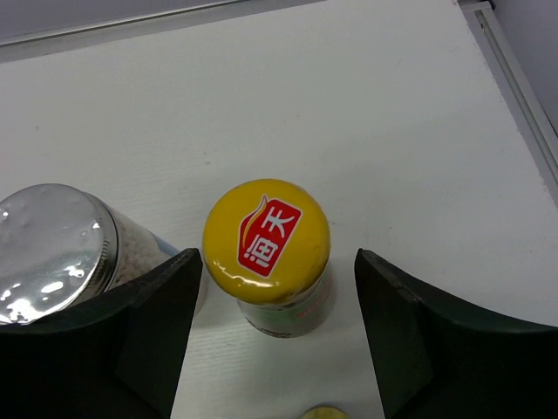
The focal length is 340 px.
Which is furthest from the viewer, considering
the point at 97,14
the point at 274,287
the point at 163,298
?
the point at 97,14

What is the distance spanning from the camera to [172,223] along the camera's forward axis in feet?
0.947

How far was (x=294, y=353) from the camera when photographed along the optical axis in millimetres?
249

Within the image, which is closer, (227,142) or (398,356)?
(398,356)

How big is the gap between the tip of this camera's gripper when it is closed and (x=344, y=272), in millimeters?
131

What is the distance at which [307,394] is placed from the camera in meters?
0.239

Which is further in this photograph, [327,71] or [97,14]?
[97,14]

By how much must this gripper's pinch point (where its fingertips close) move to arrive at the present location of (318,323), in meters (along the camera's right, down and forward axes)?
(0.031, 0.064, 0.103)

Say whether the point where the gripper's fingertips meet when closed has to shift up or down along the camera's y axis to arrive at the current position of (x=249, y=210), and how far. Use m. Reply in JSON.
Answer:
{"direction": "up", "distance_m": 0.020}

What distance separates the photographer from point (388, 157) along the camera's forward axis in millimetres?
296

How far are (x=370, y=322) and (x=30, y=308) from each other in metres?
0.125

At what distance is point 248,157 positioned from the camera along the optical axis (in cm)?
30.5

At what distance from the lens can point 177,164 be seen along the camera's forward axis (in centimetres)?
30.7

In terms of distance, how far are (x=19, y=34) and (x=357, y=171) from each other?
41.4 centimetres

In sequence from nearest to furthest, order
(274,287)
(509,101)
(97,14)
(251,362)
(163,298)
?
(274,287)
(163,298)
(251,362)
(509,101)
(97,14)

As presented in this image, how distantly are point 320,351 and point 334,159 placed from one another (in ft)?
0.510

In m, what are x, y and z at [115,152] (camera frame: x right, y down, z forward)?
(-0.149, -0.052, 0.316)

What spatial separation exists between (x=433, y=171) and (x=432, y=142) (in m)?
0.028

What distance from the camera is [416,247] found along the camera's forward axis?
0.268 metres

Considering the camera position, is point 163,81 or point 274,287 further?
point 163,81

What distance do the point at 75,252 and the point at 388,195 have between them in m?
0.230

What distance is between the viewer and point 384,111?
31.1 centimetres

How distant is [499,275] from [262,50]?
0.956ft

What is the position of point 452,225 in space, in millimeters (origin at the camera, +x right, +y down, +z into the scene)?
(141, 14, 272)

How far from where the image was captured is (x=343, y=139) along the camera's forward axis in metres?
0.304

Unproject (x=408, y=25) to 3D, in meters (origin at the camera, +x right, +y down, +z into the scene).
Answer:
(0.134, -0.184, 0.343)

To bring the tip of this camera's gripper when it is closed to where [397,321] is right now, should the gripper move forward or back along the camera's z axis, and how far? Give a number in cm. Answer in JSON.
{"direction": "back", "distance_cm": 5.3}
